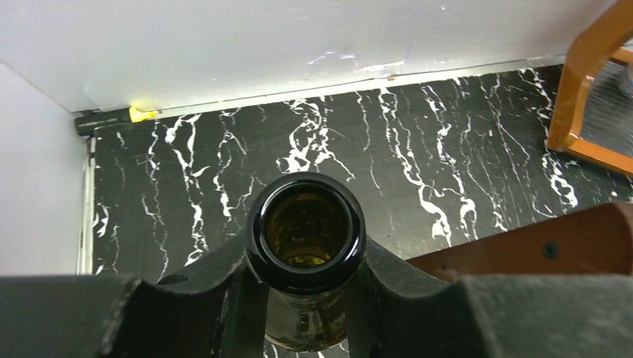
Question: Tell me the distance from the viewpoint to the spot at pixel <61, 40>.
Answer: around 31.3cm

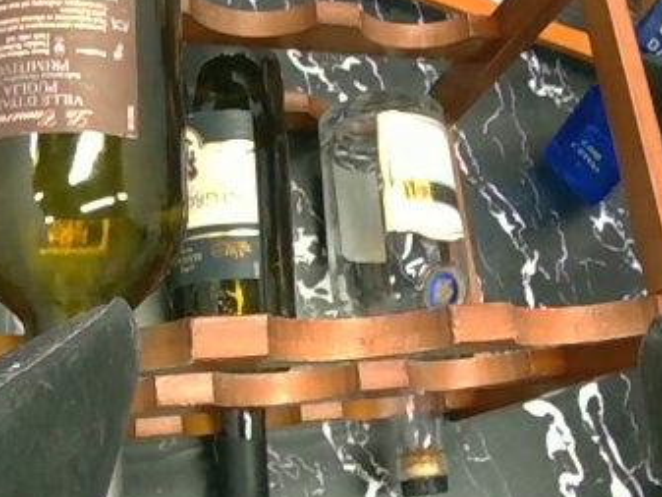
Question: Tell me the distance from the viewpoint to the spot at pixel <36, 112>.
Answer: around 25.9cm

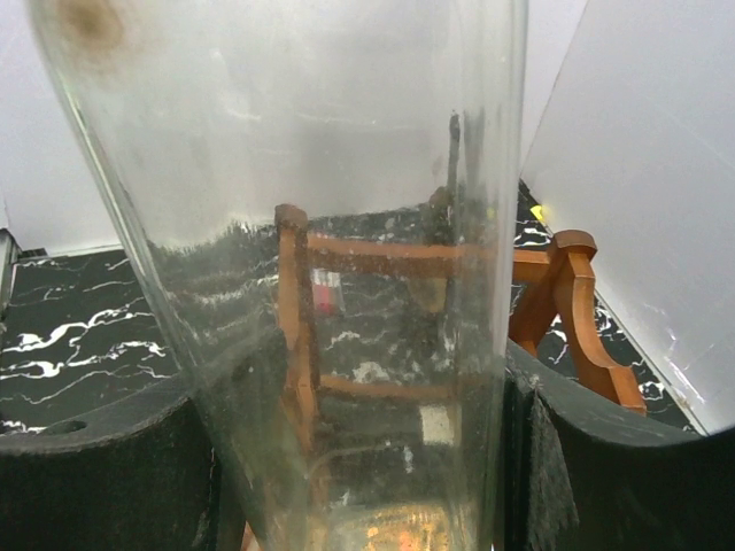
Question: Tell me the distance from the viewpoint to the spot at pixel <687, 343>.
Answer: around 57.8cm

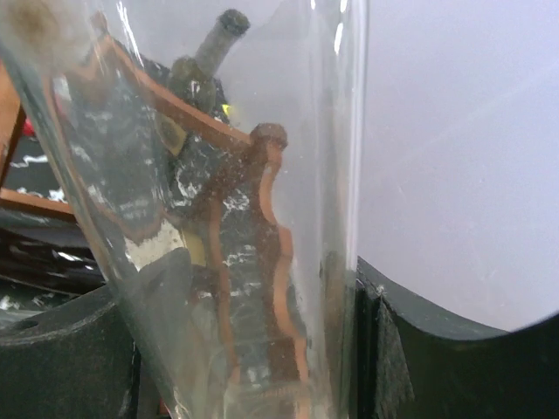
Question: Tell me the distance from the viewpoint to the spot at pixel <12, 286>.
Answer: around 39.4cm

